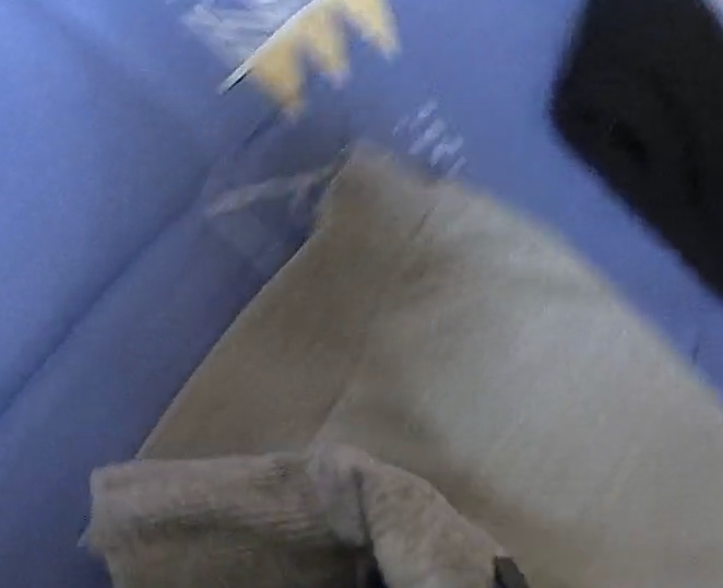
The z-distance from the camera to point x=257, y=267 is 27.0 centimeters.
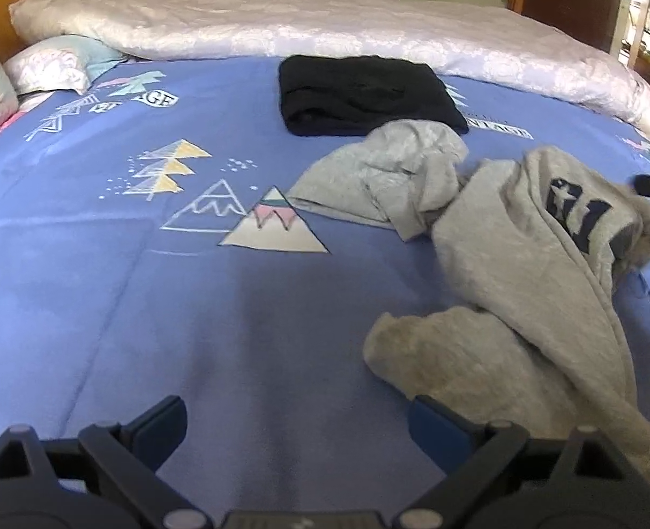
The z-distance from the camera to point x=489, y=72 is 73.5 centimeters.
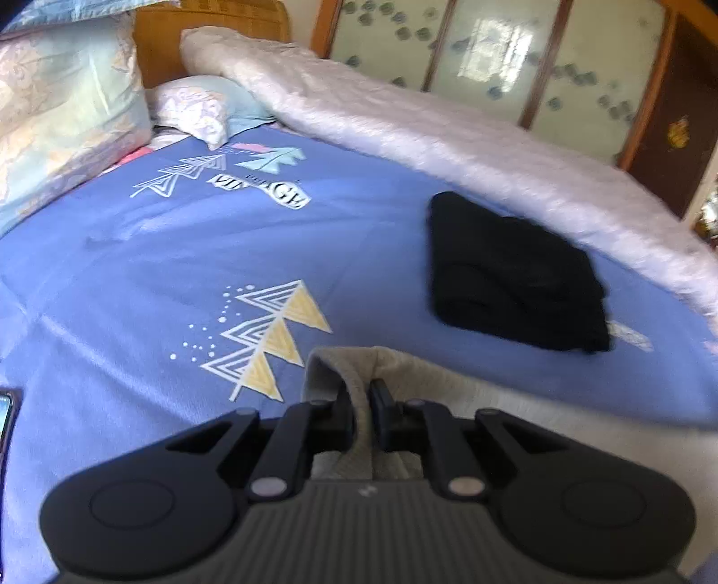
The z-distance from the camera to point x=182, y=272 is 27.4 centimeters.
